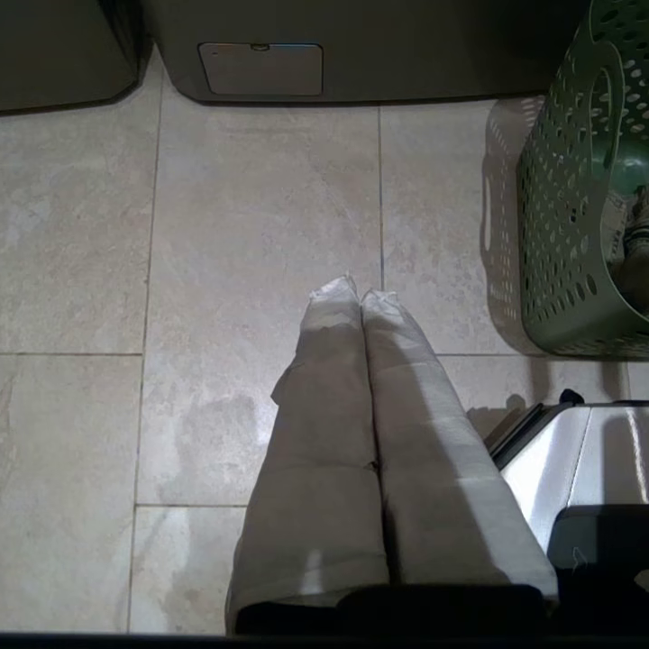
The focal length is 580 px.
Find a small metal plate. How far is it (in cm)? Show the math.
Position in the image: (251, 68)
Endpoints: (204, 68), (322, 68)
Span in the image = 322 − 204 = 118 px
Physical span ≈ 16.7 cm
Depth = focal length × physical span ÷ span in the image = 580 × 16.7 ÷ 118 = 82.1 cm
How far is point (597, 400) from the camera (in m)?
0.825
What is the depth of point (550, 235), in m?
0.685
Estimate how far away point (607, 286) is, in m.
0.537
